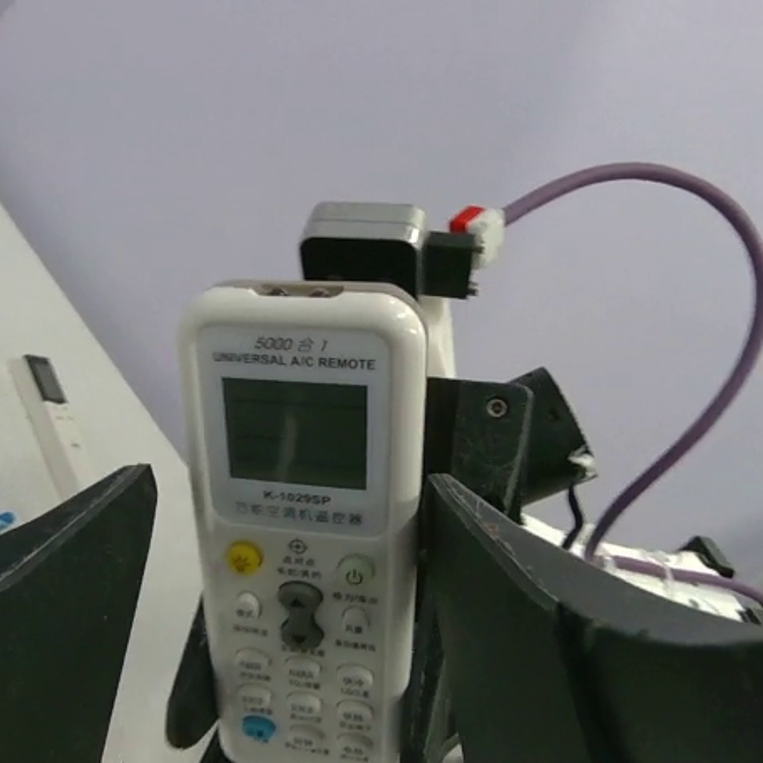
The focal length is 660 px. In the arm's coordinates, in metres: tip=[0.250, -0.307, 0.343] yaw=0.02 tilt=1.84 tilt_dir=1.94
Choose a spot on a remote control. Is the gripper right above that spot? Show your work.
Remote control: at (302, 372)
Spot straight below the gripper: left of the picture
Offset right in the picture ≈ -0.023 m (measured in the arm's xy plane; from this camera angle, the point appears right of the landing spot)
Offset up in the picture ≈ -0.014 m
Picture right, in the arm's axes = (cos(yaw), sin(yaw)) = (cos(0.02), sin(0.02)) = (1.000, 0.020)
Picture up, in the arm's axes = (-sin(yaw), cos(yaw)) = (-0.020, 1.000)
Move = offset right × picture right + offset up × picture up = -0.023 × (1.000, 0.020) + (-0.014) × (-0.020, 1.000) = (-0.023, -0.014) m
Goal = tip + move = (0.250, -0.307) + (-0.023, -0.014) = (0.227, -0.321) m
Length of the move = √((-0.023)² + (-0.014)²) = 0.027 m
Lined up (within 0.02 m)? 0.027 ≥ 0.02, so no
